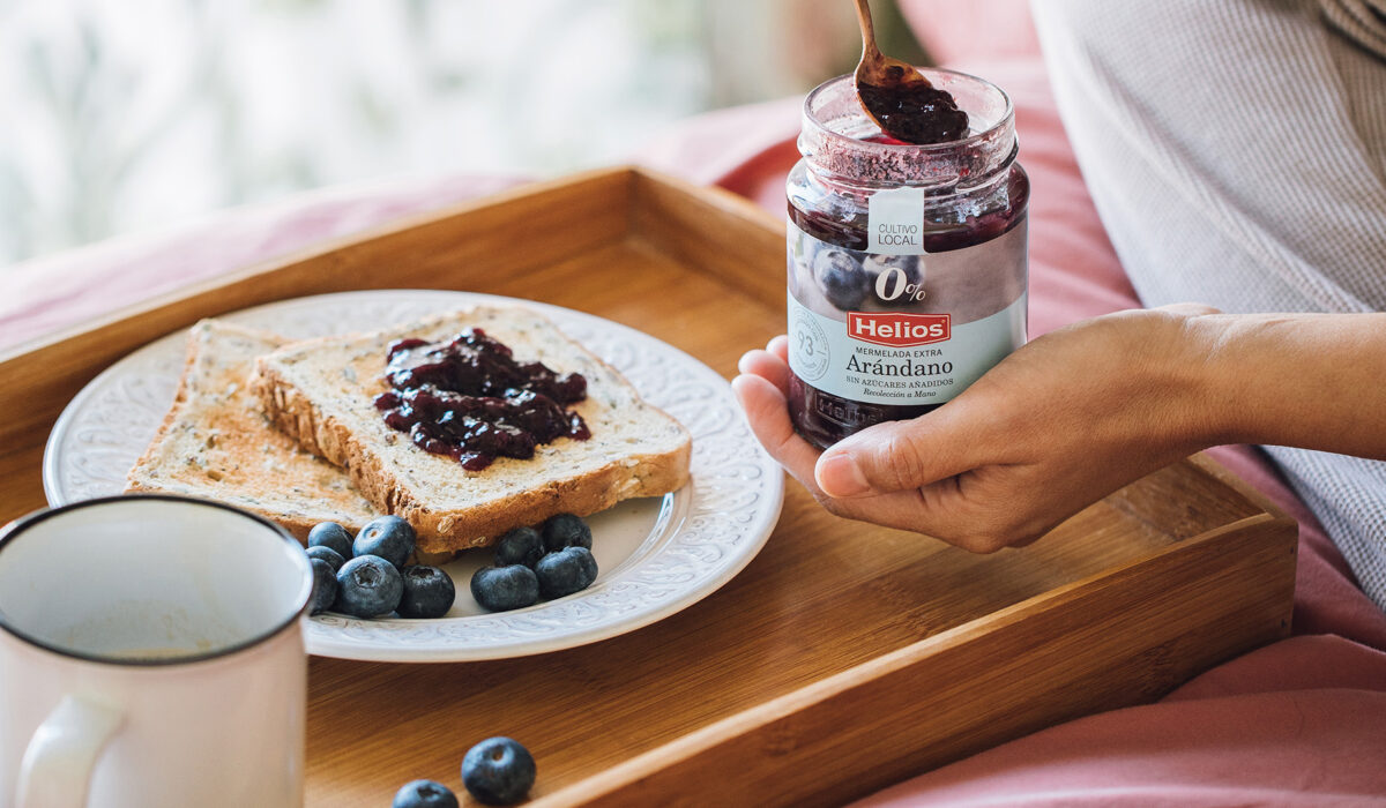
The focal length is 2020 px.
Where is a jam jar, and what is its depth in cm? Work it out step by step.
Pixel: (900, 260)
Opposite edges: (861, 428), (944, 70)
Size in pixels = √((944 − 861)² + (428 − 70)²) = 367 px
Real size ≈ 10.0 cm
Distance = focal length × real size ÷ size in pixels = 2020 × 10.0 ÷ 367 = 55.0 cm
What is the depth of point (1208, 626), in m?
0.57
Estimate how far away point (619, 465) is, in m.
0.62
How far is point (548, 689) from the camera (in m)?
0.56
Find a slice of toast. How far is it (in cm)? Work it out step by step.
Pixel: (438, 481)
Opposite edges: (263, 402), (687, 464)
Size in pixels = √((687 − 263)² + (464 − 402)²) = 429 px
Real size ≈ 13.5 cm
Distance = focal length × real size ÷ size in pixels = 2020 × 13.5 ÷ 429 = 63.6 cm
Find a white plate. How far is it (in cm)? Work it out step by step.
Pixel: (625, 533)
Opposite edges: (60, 418), (769, 529)
Size in pixels = √((769 − 60)² + (529 − 418)²) = 718 px
Real size ≈ 22.4 cm
Distance = focal length × real size ÷ size in pixels = 2020 × 22.4 ÷ 718 = 63.0 cm
